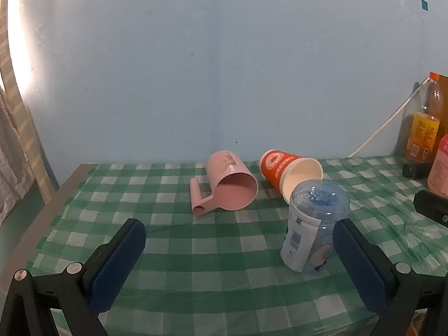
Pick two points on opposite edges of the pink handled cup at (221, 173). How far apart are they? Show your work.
Actual span ≈ 10.2 cm
Opposite edges: (218, 151), (226, 209)
Apparent span = √((226 − 218)² + (209 − 151)²) = 59 px
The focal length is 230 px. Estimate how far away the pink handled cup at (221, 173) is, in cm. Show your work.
Distance = focal length × actual span ÷ apparent span = 230 × 10.2 ÷ 59 = 39.8 cm
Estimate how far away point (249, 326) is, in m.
0.183
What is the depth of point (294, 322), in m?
0.186
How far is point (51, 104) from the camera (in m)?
0.400
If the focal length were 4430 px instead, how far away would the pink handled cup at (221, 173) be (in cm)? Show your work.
Distance = focal length × actual span ÷ apparent span = 4430 × 10.2 ÷ 59 = 765.9 cm
